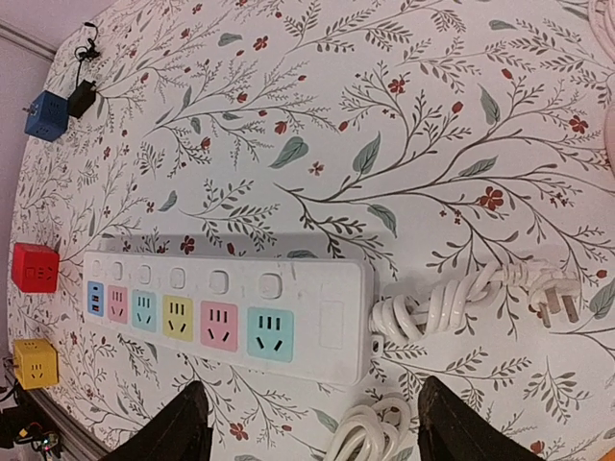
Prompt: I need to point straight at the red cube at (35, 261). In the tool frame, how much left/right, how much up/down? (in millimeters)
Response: 374 millimetres to the left; 95 millimetres down

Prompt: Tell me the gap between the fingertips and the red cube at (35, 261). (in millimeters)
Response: 448 millimetres

